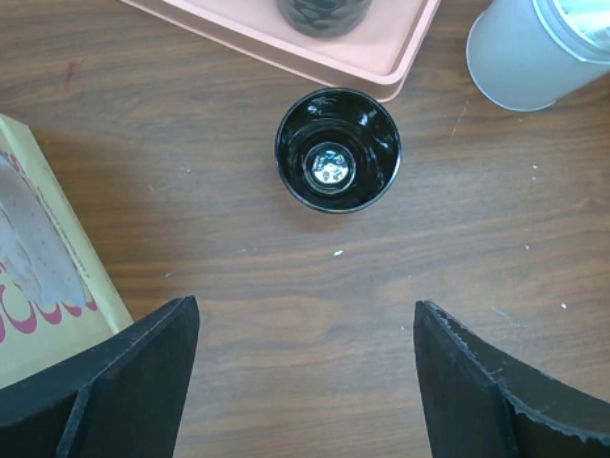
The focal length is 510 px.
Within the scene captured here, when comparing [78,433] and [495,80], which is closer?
[78,433]

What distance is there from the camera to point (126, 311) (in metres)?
0.451

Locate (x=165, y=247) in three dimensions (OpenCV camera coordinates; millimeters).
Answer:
(-121, 16, 455)

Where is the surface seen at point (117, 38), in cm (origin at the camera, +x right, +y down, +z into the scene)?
(-16.6, -16.9, 45.9)

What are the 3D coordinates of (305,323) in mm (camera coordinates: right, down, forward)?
(0, 83, 455)

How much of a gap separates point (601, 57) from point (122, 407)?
348mm

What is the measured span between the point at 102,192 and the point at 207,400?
0.670ft

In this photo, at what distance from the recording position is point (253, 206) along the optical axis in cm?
45.6

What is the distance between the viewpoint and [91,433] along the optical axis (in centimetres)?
8.4

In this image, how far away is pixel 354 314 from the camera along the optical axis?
455 mm

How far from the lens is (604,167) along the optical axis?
461 mm

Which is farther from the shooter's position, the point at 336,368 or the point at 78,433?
the point at 336,368

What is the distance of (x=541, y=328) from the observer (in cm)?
45.7

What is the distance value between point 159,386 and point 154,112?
1.251 feet

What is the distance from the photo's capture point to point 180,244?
455 mm

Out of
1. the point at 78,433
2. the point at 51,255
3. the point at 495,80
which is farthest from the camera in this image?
the point at 495,80

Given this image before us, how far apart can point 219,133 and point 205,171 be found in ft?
0.119

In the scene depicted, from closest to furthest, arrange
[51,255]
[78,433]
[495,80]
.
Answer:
[78,433]
[51,255]
[495,80]

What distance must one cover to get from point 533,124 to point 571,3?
122 mm

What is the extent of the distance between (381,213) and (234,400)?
8.27 inches

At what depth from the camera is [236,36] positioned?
434 millimetres

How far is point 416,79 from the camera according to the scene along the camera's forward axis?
0.461 metres

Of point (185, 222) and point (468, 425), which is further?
point (185, 222)
